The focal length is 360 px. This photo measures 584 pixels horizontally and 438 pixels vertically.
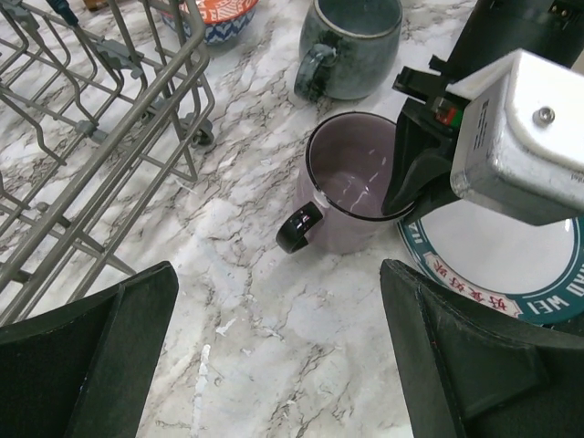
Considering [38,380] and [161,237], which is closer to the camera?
[38,380]

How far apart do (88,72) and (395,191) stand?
33.9 centimetres

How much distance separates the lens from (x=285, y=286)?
0.304 meters

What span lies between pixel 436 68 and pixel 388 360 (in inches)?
8.52

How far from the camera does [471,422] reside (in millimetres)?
76

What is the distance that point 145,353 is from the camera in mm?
117

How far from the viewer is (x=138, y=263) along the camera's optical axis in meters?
0.301

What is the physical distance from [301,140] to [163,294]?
0.841 ft

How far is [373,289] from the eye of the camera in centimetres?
30.8

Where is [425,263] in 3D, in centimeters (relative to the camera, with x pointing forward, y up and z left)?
(29.0, -3.2, -10.6)

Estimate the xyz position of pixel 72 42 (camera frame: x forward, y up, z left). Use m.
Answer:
(0.384, 0.197, 0.242)

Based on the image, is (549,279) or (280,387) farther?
(549,279)

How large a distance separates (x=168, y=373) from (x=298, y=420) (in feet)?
0.345

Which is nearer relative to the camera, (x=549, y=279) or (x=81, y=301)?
(x=81, y=301)

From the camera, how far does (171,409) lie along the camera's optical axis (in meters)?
0.263

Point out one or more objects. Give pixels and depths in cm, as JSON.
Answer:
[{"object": "grey mug", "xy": [351, 46], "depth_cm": 30.6}, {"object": "mauve mug", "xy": [342, 195], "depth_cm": 32.0}]

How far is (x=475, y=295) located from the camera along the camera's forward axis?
0.950 ft

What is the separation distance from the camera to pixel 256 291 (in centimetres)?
30.0
